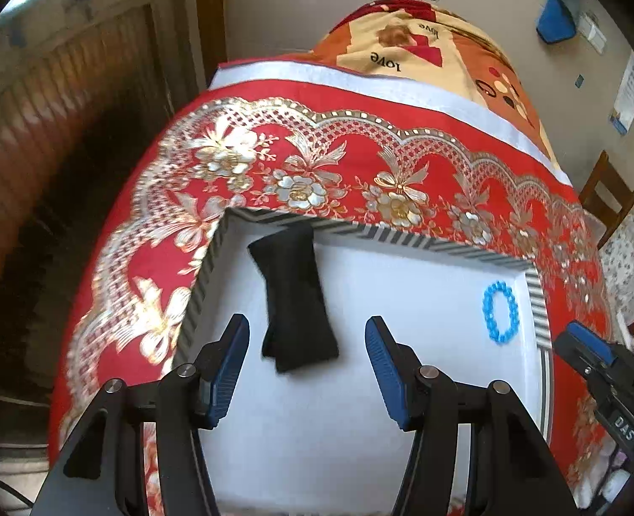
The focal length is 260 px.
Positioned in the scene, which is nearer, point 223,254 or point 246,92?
point 223,254

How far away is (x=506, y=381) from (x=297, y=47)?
77.2 cm

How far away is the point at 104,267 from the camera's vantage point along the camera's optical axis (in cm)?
19.5

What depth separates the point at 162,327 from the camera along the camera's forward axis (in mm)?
181

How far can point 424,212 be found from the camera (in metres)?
0.275

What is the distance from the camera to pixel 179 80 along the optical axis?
1.392 feet

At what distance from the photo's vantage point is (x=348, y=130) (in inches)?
11.38

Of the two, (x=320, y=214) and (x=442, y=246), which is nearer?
(x=442, y=246)

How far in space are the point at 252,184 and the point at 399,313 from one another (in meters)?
0.193

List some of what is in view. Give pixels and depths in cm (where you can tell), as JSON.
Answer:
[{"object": "blue bead bracelet", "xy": [499, 312]}, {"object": "patterned blanket", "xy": [428, 47]}, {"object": "black cloth pouch", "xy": [295, 296], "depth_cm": 17.3}, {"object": "wooden chair", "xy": [607, 195]}]

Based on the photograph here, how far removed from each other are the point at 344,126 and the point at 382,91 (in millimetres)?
96

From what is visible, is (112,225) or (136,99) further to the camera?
(136,99)

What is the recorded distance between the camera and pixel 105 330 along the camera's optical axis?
169 millimetres

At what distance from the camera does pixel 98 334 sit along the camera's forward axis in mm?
165

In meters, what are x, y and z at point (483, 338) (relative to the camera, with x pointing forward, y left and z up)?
(0.208, -0.164, -0.077)

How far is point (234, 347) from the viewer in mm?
92

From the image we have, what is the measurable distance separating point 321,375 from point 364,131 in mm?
272

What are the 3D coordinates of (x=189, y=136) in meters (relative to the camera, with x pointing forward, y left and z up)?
(0.280, 0.162, 0.157)
